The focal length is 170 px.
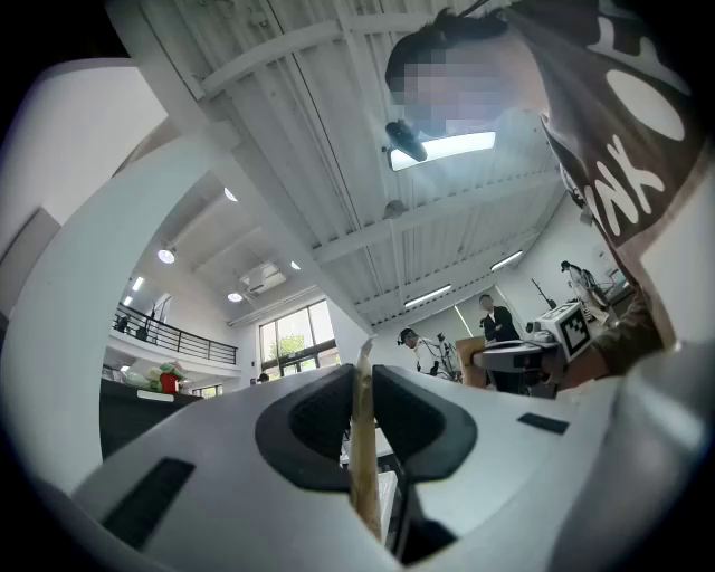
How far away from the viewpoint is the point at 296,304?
666.5 cm

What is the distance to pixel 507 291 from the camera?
188.83 inches

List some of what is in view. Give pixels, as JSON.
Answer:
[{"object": "thin tan toothbrush", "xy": [363, 447]}]

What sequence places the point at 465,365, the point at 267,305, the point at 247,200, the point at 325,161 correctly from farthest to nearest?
the point at 267,305, the point at 325,161, the point at 247,200, the point at 465,365

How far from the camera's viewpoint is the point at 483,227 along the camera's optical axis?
2.868 metres

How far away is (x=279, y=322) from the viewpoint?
6.664 meters

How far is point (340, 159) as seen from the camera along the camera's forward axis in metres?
1.323

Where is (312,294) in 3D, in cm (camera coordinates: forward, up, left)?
(660.5, -38.5, 191.7)

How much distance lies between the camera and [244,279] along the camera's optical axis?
5506 mm

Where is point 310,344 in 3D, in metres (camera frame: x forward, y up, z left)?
(5.896, -2.212, 1.847)

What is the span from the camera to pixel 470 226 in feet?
8.928

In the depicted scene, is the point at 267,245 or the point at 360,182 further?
the point at 267,245

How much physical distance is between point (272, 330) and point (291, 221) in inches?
252.73

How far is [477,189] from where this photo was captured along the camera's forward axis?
2003 millimetres

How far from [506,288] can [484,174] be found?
4.824 metres

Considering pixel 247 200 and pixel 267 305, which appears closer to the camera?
pixel 247 200

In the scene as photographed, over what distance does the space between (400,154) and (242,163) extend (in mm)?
1200

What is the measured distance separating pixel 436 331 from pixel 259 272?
20.769ft
